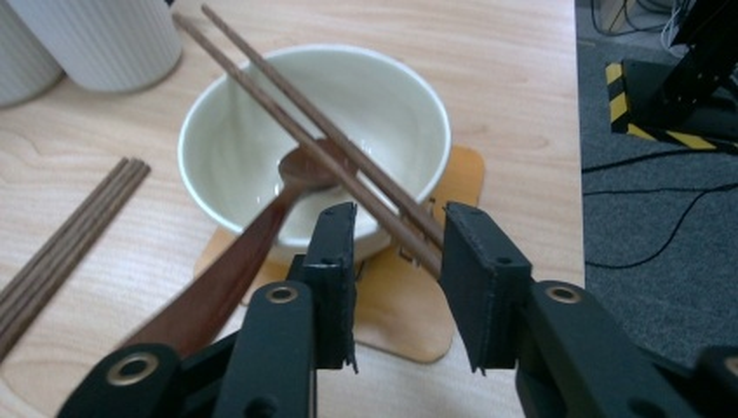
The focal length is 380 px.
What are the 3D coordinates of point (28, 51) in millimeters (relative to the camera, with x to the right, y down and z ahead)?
(-239, -111, 265)

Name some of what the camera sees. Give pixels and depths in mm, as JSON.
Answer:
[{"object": "brown spoon", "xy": [253, 253], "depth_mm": 121}, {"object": "wooden coaster", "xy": [418, 321], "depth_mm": 188}, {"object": "white bowl", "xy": [375, 96], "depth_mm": 212}]

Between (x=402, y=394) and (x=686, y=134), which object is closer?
(x=402, y=394)

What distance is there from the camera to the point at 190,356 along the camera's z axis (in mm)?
65

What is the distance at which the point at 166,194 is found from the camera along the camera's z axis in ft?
0.77

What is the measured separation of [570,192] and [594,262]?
0.77m

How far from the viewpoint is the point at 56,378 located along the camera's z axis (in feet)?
0.58

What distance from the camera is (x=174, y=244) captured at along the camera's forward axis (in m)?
0.22

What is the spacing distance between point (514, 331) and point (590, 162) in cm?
112.7

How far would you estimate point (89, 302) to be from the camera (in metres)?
0.20

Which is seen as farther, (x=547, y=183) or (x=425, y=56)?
(x=425, y=56)

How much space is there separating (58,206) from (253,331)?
0.24 meters

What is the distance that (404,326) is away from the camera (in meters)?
0.19

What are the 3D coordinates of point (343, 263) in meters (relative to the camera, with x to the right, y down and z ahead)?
(-0.005, 0.011, 0.076)

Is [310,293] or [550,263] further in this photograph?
[550,263]

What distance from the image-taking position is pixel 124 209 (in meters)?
0.23

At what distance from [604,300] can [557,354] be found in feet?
3.05

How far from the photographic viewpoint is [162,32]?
0.909 feet
